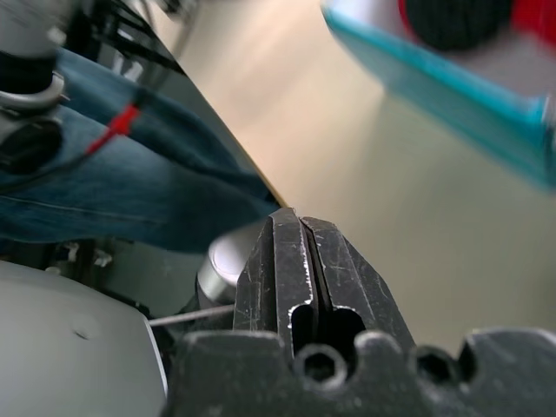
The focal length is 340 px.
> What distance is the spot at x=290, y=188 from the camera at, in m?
about 0.256 meters
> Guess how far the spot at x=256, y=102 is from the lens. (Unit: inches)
about 11.9 inches
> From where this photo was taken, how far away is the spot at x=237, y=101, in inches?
about 12.6 inches
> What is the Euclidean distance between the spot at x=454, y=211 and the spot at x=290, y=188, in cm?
about 11.4 centimeters
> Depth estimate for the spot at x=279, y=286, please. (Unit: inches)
about 2.5 inches
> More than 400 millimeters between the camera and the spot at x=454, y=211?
no
